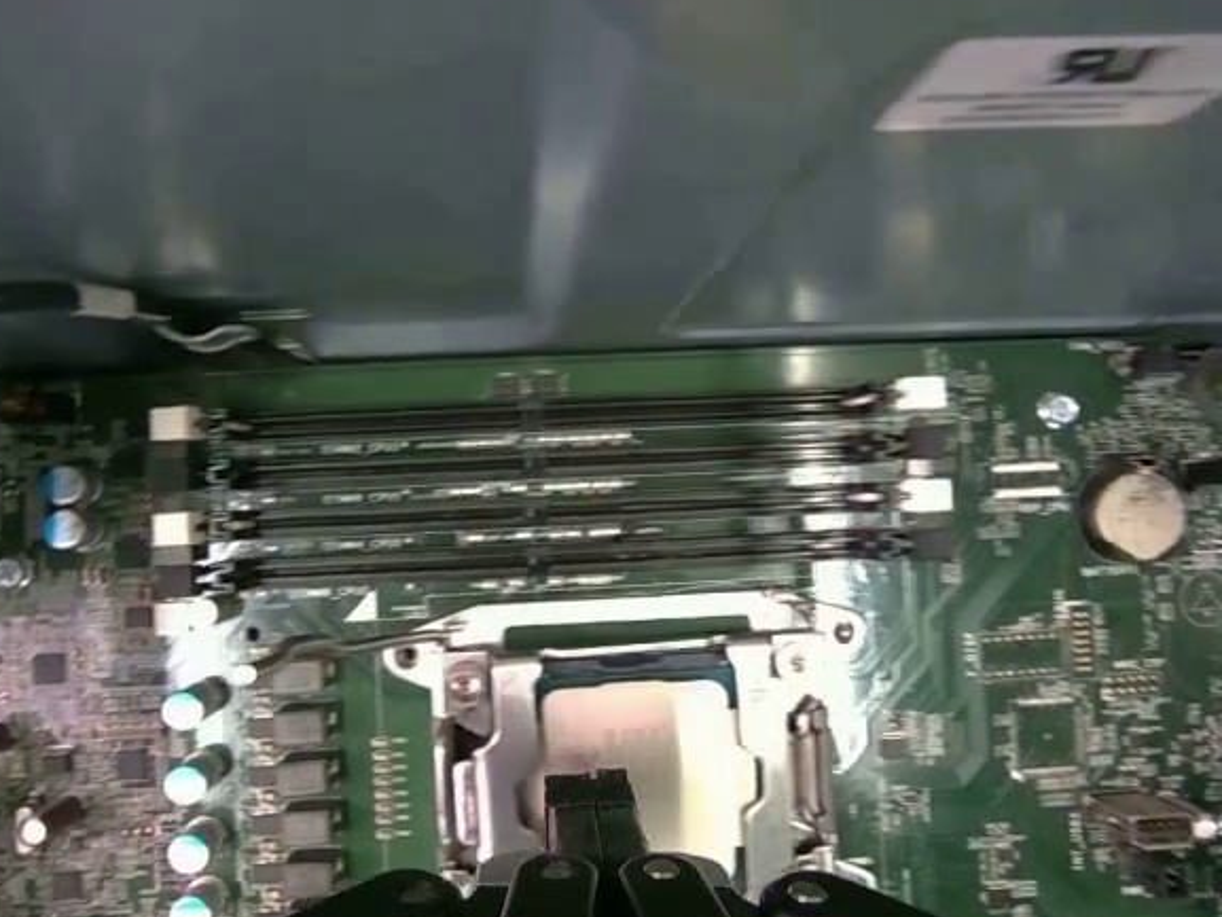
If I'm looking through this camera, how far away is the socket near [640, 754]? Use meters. Approx. 0.172 meters.
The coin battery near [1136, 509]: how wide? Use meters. Approx. 0.023 meters.
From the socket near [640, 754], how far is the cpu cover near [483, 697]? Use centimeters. Approx. 3.4 centimeters.
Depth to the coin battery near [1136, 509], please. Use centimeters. Approx. 18.1 centimeters.
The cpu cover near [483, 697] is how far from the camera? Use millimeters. Approx. 175 millimeters.
